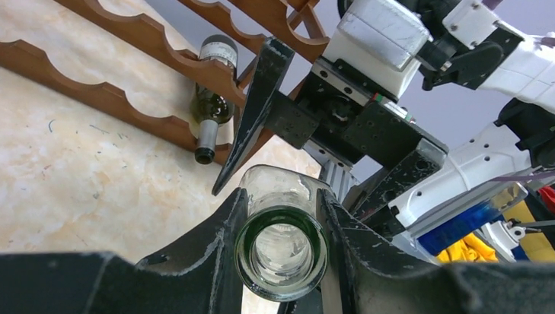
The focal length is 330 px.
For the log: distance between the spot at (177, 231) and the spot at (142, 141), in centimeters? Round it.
Approximately 14 cm
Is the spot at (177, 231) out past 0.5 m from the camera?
No
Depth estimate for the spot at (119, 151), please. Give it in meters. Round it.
Approximately 0.43 m
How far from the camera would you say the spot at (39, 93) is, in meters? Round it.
Approximately 0.40 m
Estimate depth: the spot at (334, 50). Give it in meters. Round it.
Approximately 0.21 m
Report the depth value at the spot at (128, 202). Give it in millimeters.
Approximately 390 mm
